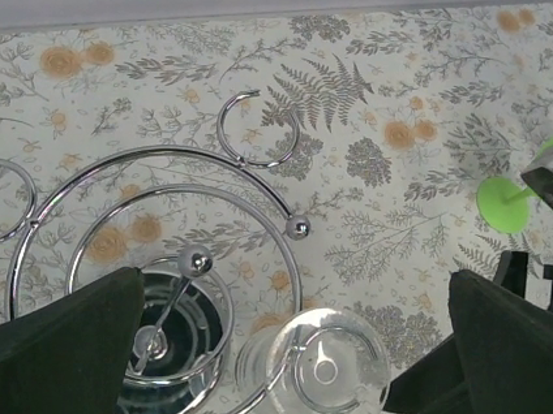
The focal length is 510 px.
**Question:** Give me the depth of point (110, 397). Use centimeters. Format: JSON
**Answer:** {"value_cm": 12.7}

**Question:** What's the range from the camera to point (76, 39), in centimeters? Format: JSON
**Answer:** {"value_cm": 55.7}

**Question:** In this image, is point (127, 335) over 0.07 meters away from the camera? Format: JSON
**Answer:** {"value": true}

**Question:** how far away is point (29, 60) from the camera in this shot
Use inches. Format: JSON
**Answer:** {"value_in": 21.1}

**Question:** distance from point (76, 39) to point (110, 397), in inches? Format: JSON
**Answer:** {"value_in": 20.3}

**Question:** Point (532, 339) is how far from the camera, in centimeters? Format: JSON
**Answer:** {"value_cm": 9.3}

